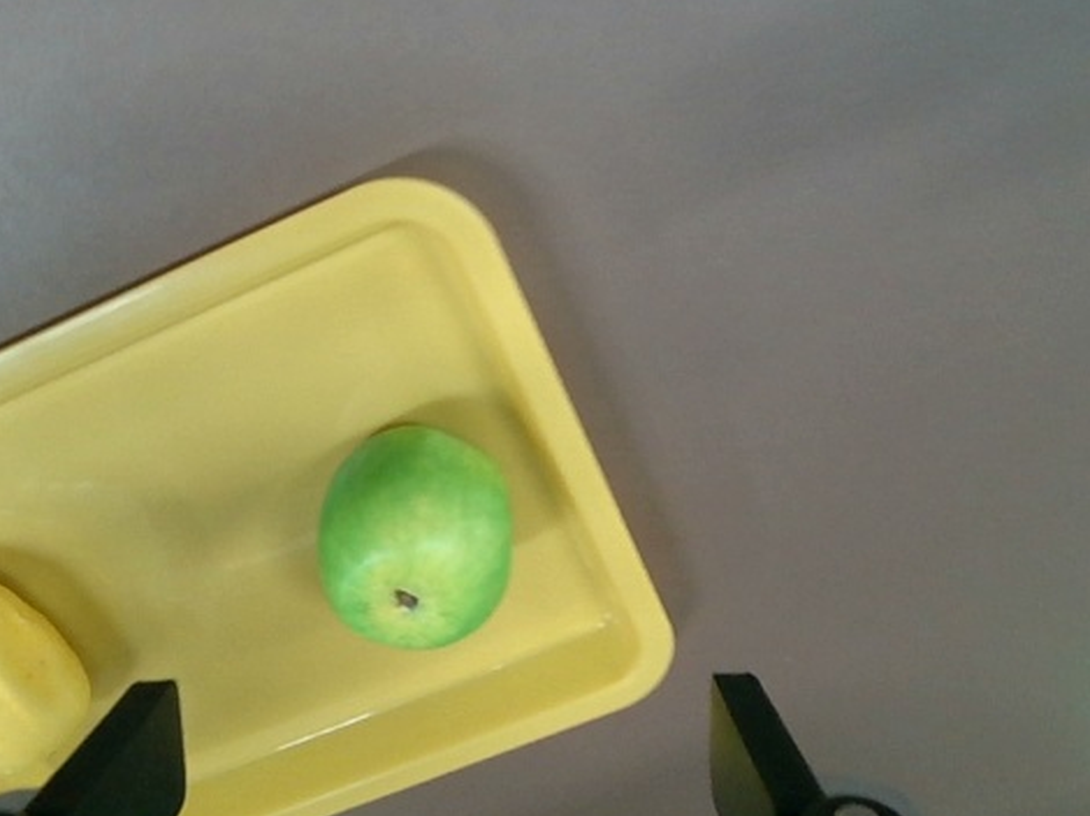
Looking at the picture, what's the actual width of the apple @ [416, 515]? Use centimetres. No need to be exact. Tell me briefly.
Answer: To fit around the apple @ [416, 515], the fingers should spread 7 centimetres.
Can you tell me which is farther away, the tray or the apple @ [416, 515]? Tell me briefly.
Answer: Depth comparison of the tray and the apple @ [416, 515]: the farther is the tray.
